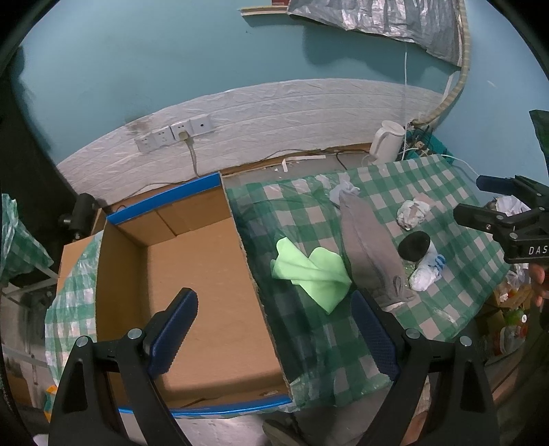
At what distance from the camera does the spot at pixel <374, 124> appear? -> About 0.90 meters.
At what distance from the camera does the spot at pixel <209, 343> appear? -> About 0.27 meters.
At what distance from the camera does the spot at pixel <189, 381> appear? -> About 0.24 meters.
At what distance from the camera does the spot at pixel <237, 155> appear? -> About 0.91 meters.
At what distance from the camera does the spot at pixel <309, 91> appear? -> About 0.71 meters.
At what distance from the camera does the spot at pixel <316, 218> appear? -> About 0.38 meters.
